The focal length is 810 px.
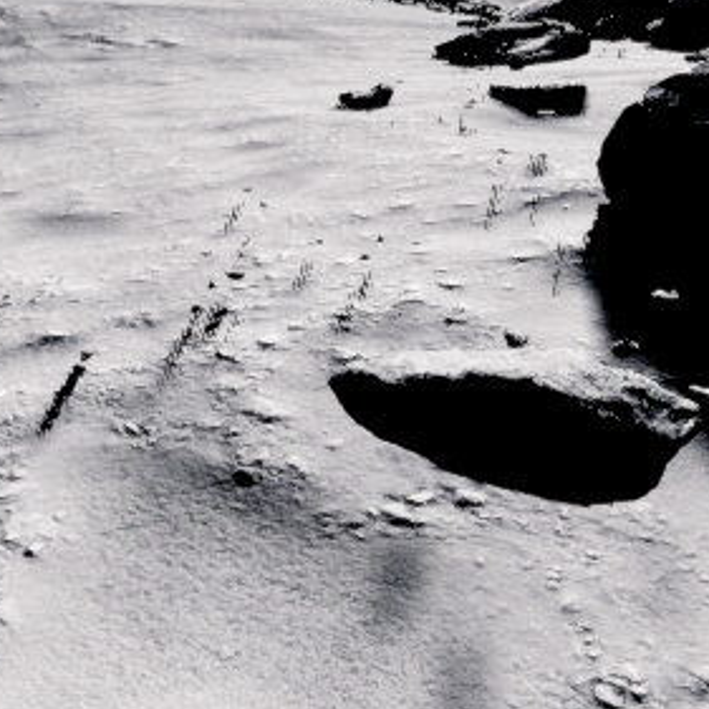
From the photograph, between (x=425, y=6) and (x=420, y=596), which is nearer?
(x=420, y=596)

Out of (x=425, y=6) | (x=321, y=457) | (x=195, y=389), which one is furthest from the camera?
(x=425, y=6)

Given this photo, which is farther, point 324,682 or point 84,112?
point 84,112

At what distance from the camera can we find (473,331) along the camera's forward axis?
3101 millimetres

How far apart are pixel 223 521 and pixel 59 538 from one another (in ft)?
1.51

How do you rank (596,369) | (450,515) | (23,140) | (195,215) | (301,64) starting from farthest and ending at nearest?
(301,64)
(23,140)
(195,215)
(450,515)
(596,369)

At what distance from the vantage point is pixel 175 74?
12.9 meters

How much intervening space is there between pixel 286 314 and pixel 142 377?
2.30ft

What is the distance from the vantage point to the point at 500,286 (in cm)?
340

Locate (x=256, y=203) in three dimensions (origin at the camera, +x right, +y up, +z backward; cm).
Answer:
(-68, 103, -537)

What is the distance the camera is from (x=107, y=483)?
92.9 inches

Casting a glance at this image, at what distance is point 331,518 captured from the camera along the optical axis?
2.26 m

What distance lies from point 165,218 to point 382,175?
4.91 feet

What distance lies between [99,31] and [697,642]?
18201 millimetres

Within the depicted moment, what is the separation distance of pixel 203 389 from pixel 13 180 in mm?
5505

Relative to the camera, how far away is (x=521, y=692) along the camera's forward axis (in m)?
1.84

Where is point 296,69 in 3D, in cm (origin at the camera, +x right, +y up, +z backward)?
(-98, 465, -1295)

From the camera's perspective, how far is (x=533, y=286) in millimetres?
3400

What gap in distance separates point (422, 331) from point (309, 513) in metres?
1.05

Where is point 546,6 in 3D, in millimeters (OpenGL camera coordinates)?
(6143, 11606, -27821)

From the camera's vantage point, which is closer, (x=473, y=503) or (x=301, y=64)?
(x=473, y=503)

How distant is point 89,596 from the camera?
6.55 ft

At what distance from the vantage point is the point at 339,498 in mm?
2330
